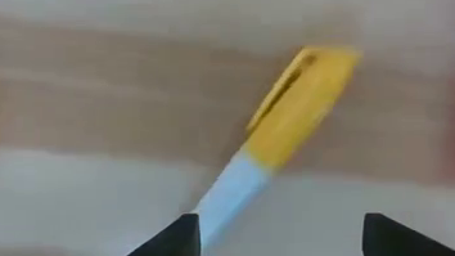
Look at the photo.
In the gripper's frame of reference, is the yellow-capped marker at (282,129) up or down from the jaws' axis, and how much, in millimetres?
up by 23 mm
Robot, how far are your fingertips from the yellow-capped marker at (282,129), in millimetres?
26 mm
